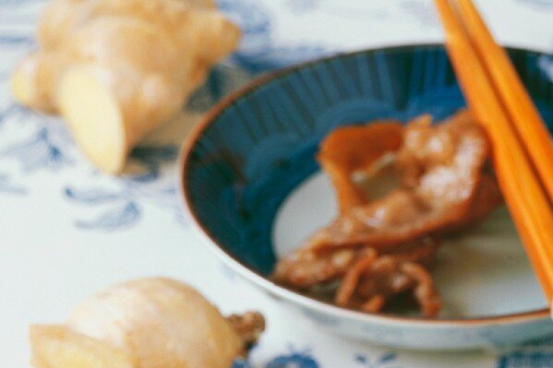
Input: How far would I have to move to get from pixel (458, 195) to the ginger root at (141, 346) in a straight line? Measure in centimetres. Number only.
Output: 11.8
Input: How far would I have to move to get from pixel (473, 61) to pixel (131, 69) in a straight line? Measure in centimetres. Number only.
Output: 12.2
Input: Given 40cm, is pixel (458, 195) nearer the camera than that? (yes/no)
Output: No.
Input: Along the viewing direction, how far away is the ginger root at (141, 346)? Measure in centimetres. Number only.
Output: 53.0
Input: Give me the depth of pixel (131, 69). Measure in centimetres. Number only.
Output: 64.8
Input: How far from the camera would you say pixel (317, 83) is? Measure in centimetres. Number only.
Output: 66.4
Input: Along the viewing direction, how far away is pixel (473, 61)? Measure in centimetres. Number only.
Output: 61.2
